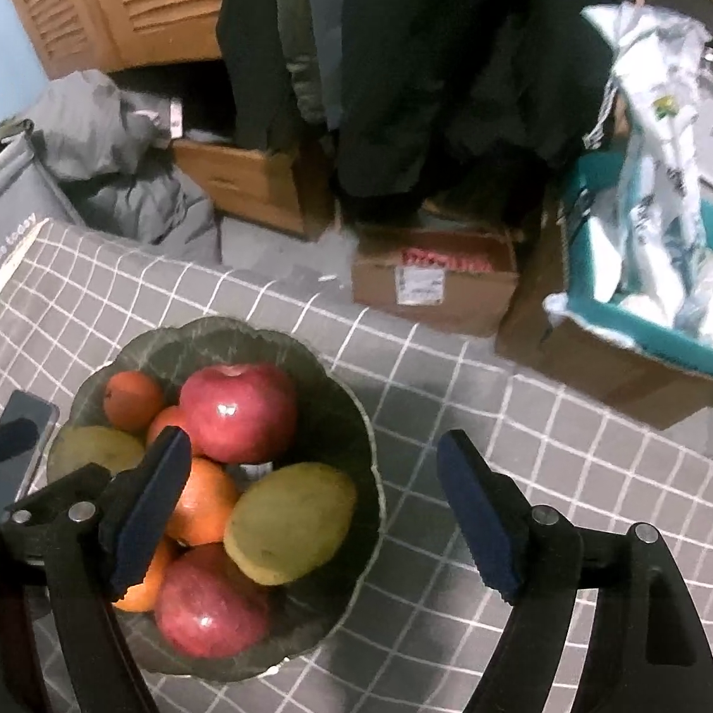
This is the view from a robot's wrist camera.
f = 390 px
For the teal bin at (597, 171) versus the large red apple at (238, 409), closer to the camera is the large red apple.
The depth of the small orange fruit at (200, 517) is 0.199 m.
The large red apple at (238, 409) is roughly 0.068 m across.
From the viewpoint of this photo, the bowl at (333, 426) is 0.228 m away.
